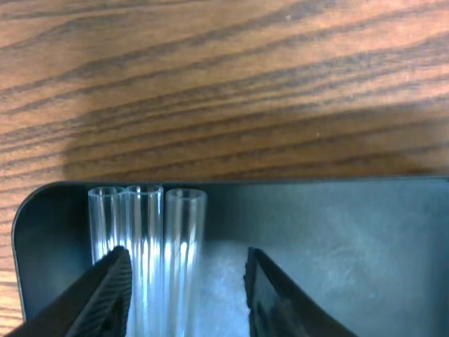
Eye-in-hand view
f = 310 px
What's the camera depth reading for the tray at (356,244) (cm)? about 13.5 cm
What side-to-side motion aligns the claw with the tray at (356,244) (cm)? right 7.3 cm
